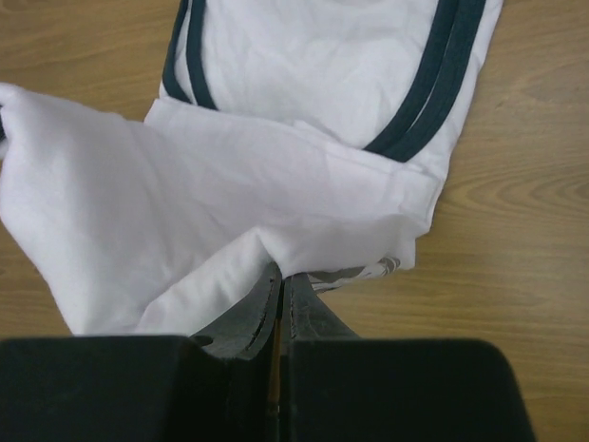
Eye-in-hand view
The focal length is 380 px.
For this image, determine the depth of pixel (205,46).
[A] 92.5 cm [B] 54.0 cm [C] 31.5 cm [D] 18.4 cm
[C]

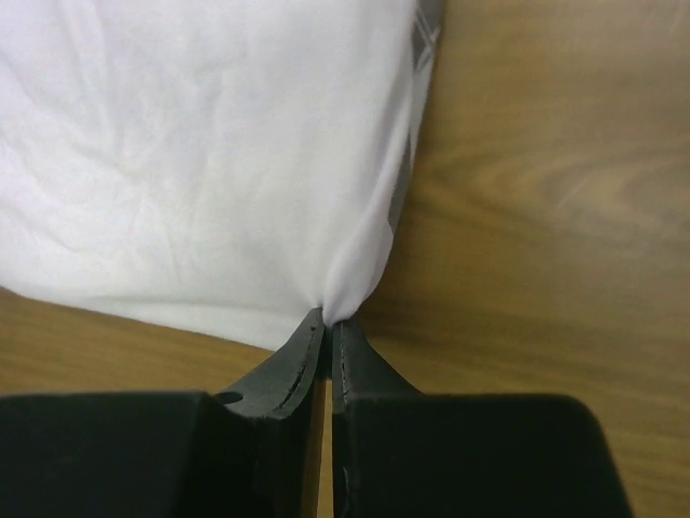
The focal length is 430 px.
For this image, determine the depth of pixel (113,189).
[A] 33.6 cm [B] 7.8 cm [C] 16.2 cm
[C]

